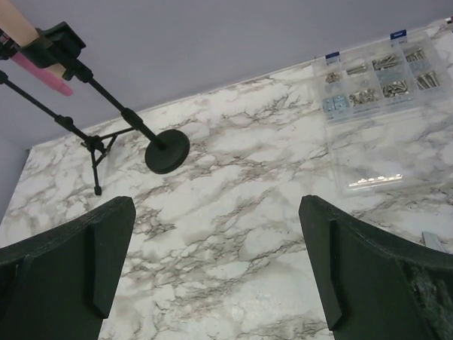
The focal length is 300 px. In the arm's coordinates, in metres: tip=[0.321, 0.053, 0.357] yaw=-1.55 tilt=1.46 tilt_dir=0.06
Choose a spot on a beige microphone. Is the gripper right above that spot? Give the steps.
Beige microphone: at (1, 11)
Going straight down, the gripper lands at: (317, 300)
Offset right in the picture: about -0.286 m
Offset up in the picture: about 0.307 m
Picture right, in the arm's axes = (cos(yaw), sin(yaw)) = (cos(-1.55), sin(-1.55)) = (0.021, -1.000)
Picture up, in the arm's axes = (-sin(yaw), cos(yaw)) = (1.000, 0.021)
Move = offset right * picture right + offset up * picture up = -0.286 * (0.021, -1.000) + 0.307 * (1.000, 0.021) = (0.301, 0.292) m
New position = tip + move = (0.321, 0.053) + (0.301, 0.292) = (0.622, 0.345) m
Length of the move = sqrt(0.301^2 + 0.292^2) = 0.419 m
Lined up (within 0.02 m)? 0.419 >= 0.02, so no
